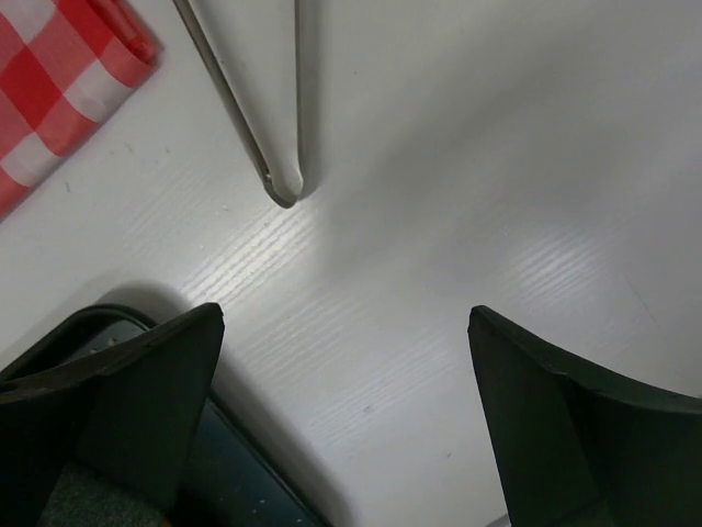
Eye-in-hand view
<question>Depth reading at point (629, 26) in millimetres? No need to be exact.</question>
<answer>218 mm.</answer>
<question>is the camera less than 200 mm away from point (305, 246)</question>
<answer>No.</answer>
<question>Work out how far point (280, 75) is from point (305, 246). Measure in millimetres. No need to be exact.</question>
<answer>95 mm.</answer>
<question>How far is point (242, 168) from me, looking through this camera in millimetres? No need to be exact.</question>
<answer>245 mm.</answer>
